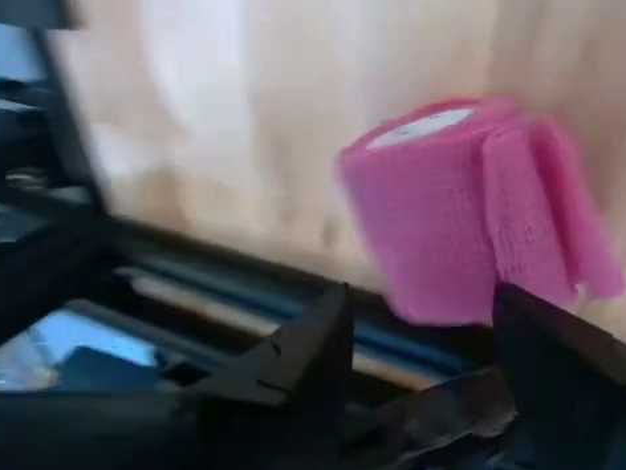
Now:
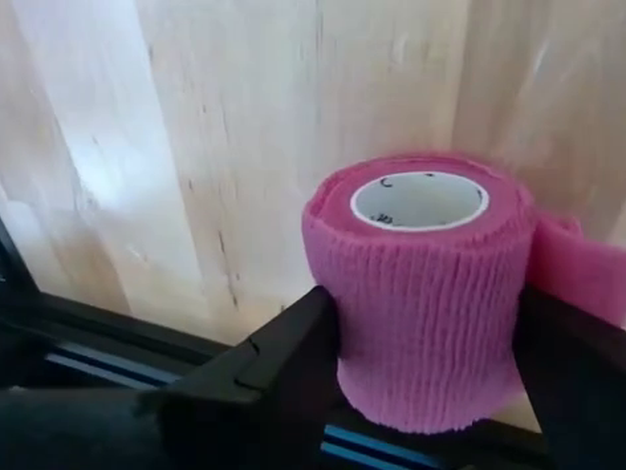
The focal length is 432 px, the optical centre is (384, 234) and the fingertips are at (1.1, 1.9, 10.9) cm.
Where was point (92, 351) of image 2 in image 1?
[167, 264]
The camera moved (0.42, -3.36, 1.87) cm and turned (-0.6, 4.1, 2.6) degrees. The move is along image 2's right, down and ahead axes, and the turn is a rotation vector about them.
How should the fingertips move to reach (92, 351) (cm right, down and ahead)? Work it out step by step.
Match in image 1: (167, 264)
Lens distortion: small
Corrected for the turn = (167, 264) rotated by (0.6, -4.1, -2.6) degrees = (129, 271)
Disparity in y = 271 − 351 = -80 px
Pixels from centre = 271 − 234 = 37 px
Depth = (focal length × move down − pixels from centre × move ahead) ÷ disparity = (432 × (-3.36) − 37 × 1.87) ÷ (-80) = (-1451.52 − 69.19) ÷ (-80) = -1520.71 ÷ (-80) = 19.0 cm
Right of the camera ≈ -13.0 cm
Down from the camera ≈ 5.2 cm
Offset = (right, down, depth) − fingertips = (-13.0, 5.2, 19.0) − (1.1, 1.9, 10.9) = (-14.1, 3.3, 8.1) cm
Is that point where the fingertips would close? no
